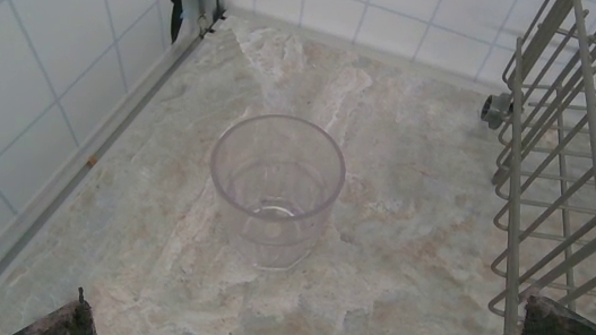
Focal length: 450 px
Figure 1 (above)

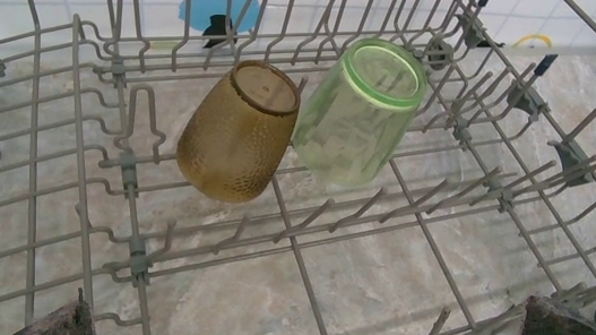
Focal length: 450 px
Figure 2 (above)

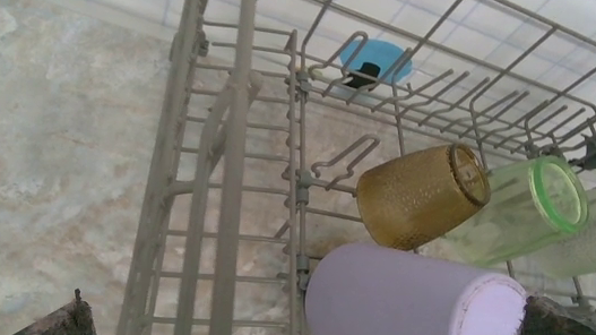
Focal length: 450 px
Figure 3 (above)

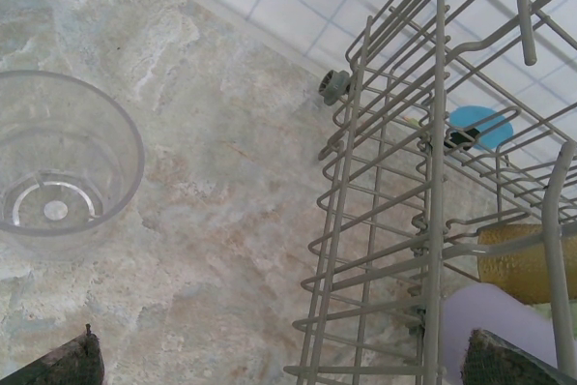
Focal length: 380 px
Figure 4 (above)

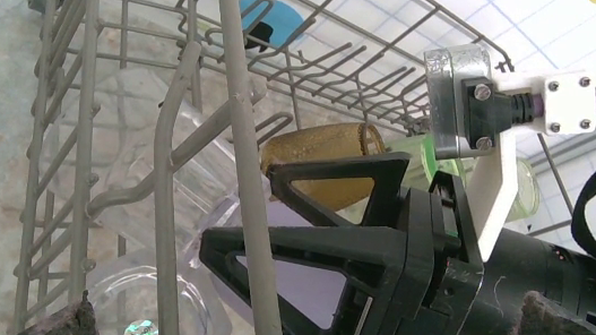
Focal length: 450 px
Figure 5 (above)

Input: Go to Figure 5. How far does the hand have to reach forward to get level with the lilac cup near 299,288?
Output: 84 mm
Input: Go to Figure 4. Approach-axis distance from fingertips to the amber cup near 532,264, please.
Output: 179 mm
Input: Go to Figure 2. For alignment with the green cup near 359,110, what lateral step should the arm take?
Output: Right: 36 mm
